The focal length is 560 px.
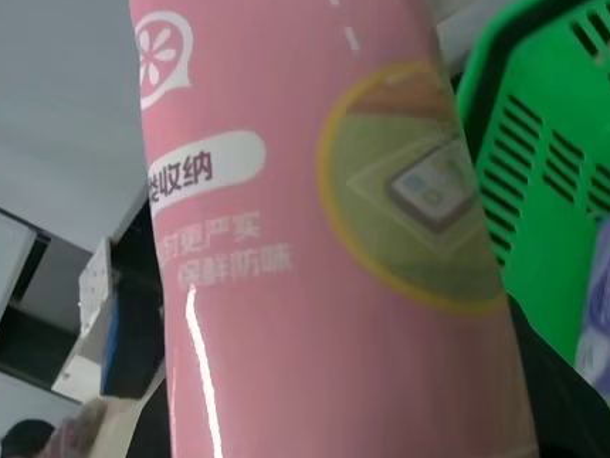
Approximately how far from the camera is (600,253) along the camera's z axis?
32.6 centimetres

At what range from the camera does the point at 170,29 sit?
0.225 ft

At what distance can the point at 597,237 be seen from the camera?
334 millimetres

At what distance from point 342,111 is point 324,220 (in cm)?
1.2

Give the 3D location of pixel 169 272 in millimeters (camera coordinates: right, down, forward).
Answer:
(-16, 5, 64)

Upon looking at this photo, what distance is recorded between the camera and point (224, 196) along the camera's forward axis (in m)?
0.06

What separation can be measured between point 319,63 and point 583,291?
12.28 inches

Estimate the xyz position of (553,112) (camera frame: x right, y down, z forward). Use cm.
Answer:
(15.7, -7.3, 35.2)

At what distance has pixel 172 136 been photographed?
0.07m

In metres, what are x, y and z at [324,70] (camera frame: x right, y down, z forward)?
(0.002, -0.018, 0.063)

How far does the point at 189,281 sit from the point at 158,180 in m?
0.01

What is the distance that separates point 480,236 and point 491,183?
26.8 cm

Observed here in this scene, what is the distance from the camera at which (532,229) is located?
32.5 centimetres

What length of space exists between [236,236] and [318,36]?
0.080ft

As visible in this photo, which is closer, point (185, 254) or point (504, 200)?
point (185, 254)

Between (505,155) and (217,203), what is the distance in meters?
0.30

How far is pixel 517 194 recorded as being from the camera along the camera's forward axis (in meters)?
0.33

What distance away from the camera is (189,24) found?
6.7 centimetres

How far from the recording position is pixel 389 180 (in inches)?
2.45
